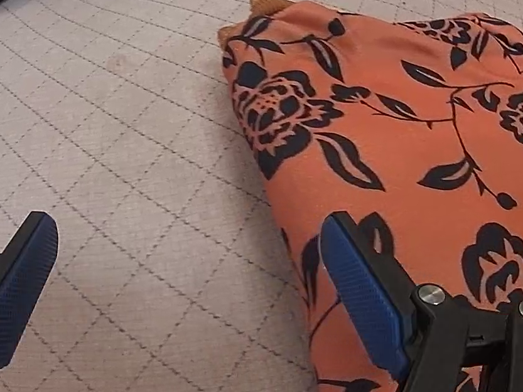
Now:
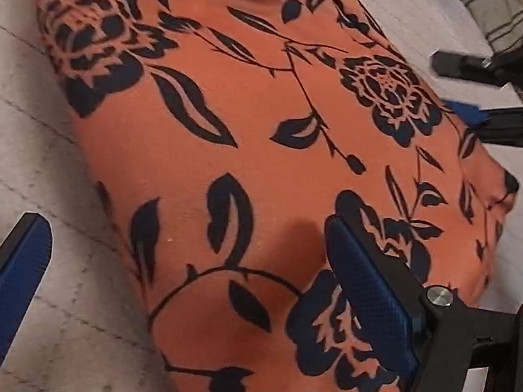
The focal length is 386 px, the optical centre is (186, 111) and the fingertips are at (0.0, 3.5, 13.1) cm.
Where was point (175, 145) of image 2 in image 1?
[333, 192]
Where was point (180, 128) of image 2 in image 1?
[337, 179]
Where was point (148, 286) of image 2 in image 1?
[312, 312]
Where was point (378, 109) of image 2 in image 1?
out of view
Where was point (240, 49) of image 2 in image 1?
[402, 108]
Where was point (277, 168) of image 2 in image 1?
[421, 206]
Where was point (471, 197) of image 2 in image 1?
out of view
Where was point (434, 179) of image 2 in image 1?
out of view
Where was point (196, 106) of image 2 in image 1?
[352, 160]
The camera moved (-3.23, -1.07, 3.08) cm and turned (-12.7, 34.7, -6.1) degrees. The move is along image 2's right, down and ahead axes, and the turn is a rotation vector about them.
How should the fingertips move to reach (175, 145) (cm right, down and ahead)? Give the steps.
Same point in image 1: (333, 192)
Lens distortion: too large to triangulate
Depth ≈ 12.0 cm
Right of the camera = (x - centre x) · depth / focal length = (175 - 186) · 12.0 / 386 = -0.3 cm
Down from the camera = (y - centre y) · depth / focal length = (145 - 111) · 12.0 / 386 = 1.1 cm
Offset = (right, down, depth) - fingertips = (-0.3, 1.1, 12.0) - (0.0, 3.5, 13.1) = (-0.3, -2.4, -1.1) cm
If I closed now, would that point be between the fingertips? no
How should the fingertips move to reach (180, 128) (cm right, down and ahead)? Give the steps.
Same point in image 1: (337, 179)
Lens distortion: too large to triangulate
Depth ≈ 12.3 cm
Right of the camera = (x - centre x) · depth / focal length = (180 - 186) · 12.3 / 386 = -0.2 cm
Down from the camera = (y - centre y) · depth / focal length = (128 - 111) · 12.3 / 386 = 0.5 cm
Offset = (right, down, depth) - fingertips = (-0.2, 0.5, 12.3) - (0.0, 3.5, 13.1) = (-0.2, -3.0, -0.8) cm
If I closed now, would that point be between the fingertips? no
